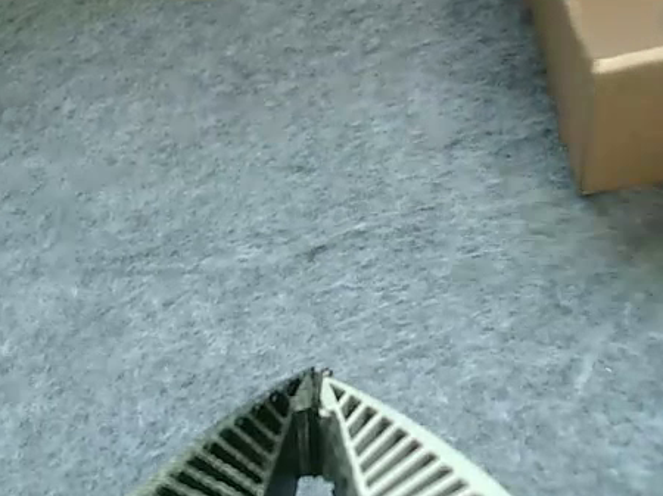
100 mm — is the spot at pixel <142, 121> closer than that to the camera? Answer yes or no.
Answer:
No
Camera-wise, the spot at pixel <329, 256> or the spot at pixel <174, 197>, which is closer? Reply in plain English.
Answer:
Closer: the spot at pixel <329, 256>
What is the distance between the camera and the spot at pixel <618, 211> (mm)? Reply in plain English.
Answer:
190 mm.
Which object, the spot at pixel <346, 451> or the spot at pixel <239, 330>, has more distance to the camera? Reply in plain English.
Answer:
It's the spot at pixel <239, 330>.
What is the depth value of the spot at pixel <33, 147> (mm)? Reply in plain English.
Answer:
That's 283 mm.
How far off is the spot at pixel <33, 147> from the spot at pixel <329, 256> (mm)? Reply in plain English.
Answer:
Around 148 mm, point to point.
